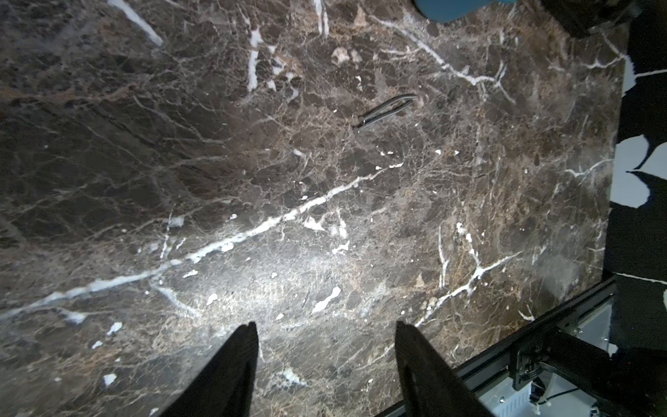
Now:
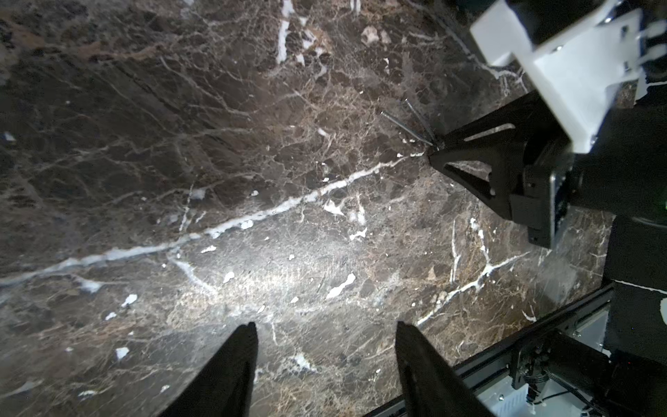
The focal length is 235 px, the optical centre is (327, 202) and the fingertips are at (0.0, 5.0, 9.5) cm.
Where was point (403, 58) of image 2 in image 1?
[375, 74]
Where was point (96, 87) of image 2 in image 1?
[72, 130]
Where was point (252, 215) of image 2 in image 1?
[232, 237]
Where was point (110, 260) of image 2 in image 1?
[93, 291]
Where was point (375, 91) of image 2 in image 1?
[348, 109]
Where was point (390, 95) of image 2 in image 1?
[365, 111]
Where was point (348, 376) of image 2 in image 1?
[339, 387]
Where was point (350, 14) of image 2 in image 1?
[319, 38]
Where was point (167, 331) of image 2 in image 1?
[153, 355]
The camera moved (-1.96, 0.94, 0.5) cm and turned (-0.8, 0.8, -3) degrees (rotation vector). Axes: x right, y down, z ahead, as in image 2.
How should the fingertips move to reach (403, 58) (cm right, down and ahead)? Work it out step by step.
In image 1: (375, 74)
Lens distortion: small
Without the rotation = (375, 74) rotated by (0.8, -0.8, 3) degrees = (379, 73)
Shift in x = 379 - 403 = -24 px
Pixels from centre = 379 - 327 = 52 px
Depth = (focal length · move right - pixels from centre · move ahead) / shift = (235 · (-1.96) - 52 · 0.5) / (-24) = (-460.6 - 26) / (-24) = -486.6 / (-24) = 20.3 cm
Right of the camera ≈ 6.6 cm
Down from the camera ≈ -11.7 cm
From the fingertips = (right, down, depth) - fingertips = (6.6, -11.7, 20.3) - (0.0, 5.0, 9.5) = (6.6, -16.7, 10.8) cm
Between the fingers? no
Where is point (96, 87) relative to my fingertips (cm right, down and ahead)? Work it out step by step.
In image 1: (72, 130)
Lens distortion: small
Without the rotation = (72, 130) rotated by (0.8, -0.8, 3) degrees = (68, 112)
Shift in x = 68 - 96 = -28 px
Pixels from centre = 68 - 327 = -259 px
Depth = (focal length · move right - pixels from centre · move ahead) / shift = (235 · (-1.96) - (-259) · 0.5) / (-28) = (-460.6 - (-129.5)) / (-28) = -331.1 / (-28) = 11.8 cm
Right of the camera ≈ -11.7 cm
Down from the camera ≈ -5.5 cm
From the fingertips = (right, down, depth) - fingertips = (-11.7, -5.5, 11.8) - (0.0, 5.0, 9.5) = (-11.7, -10.5, 2.3) cm
Between the fingers? no
